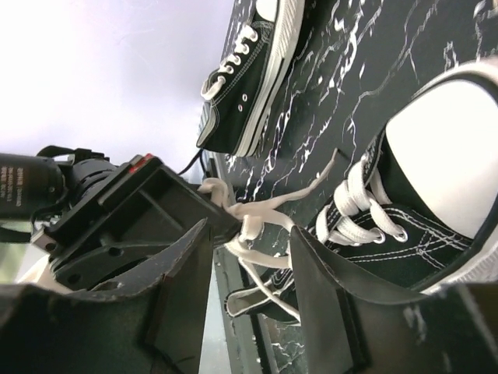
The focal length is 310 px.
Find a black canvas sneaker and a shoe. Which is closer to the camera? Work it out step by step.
Black canvas sneaker: pixel (410, 216), depth ≈ 13.6 cm
Shoe: pixel (239, 91), depth ≈ 37.5 cm
Comparison: 13.6 < 37.5
Answer: black canvas sneaker
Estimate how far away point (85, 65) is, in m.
0.665
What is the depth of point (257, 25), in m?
0.317
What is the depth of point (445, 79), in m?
0.128
